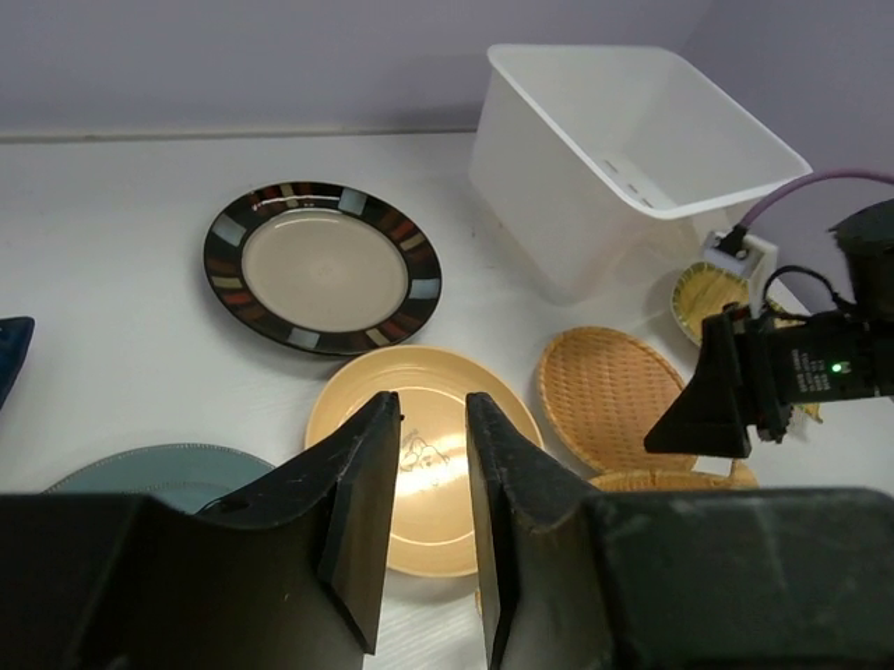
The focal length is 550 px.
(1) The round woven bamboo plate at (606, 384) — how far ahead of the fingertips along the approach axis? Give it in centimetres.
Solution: about 23.1 cm
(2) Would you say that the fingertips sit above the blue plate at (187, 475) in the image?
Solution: yes
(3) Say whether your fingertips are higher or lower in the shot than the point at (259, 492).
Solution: higher
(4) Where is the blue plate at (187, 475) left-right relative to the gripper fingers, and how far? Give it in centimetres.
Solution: left: 17.8 cm
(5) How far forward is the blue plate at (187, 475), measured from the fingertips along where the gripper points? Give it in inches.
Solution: about 3.4 in
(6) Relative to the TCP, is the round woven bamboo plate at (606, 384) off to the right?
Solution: yes
